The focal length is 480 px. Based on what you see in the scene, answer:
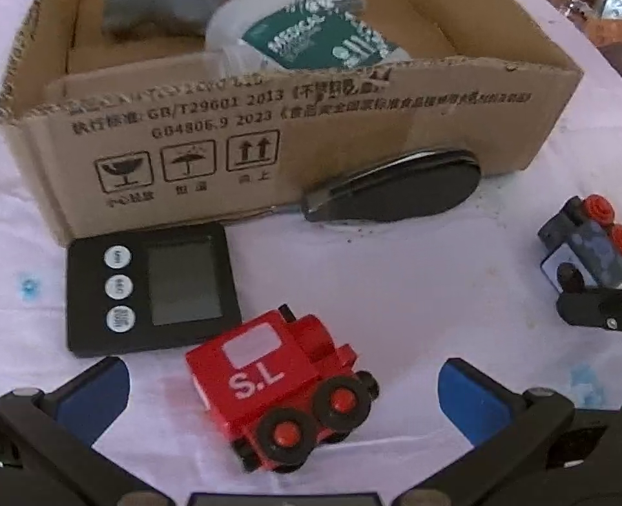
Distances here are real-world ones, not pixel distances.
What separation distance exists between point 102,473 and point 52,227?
135 millimetres

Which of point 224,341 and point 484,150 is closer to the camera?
point 224,341

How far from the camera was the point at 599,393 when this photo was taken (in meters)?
0.19

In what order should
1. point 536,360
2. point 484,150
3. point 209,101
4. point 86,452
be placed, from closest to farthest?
point 86,452 < point 209,101 < point 536,360 < point 484,150

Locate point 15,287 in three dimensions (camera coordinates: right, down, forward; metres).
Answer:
(-0.124, 0.015, 0.175)

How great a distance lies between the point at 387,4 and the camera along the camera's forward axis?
0.31 m

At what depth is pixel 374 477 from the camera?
160 mm

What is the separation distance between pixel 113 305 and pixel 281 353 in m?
0.07

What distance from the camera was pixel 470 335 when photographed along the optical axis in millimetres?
196

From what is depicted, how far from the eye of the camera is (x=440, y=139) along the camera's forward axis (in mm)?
201

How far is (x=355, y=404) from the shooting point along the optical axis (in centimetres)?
14.4

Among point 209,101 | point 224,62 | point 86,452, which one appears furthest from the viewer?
point 224,62

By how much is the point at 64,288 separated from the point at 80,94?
0.258 feet

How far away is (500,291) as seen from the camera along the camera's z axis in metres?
0.21

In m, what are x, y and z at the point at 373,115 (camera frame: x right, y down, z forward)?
(0.024, -0.052, 0.176)

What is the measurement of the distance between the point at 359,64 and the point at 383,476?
0.17 metres

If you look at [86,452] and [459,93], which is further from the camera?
[459,93]

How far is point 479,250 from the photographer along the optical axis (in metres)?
0.22

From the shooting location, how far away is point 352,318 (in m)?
0.19

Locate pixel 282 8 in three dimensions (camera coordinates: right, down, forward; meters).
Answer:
(-0.012, -0.115, 0.205)

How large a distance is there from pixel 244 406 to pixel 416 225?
0.407 feet

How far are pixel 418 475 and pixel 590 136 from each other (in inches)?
10.28
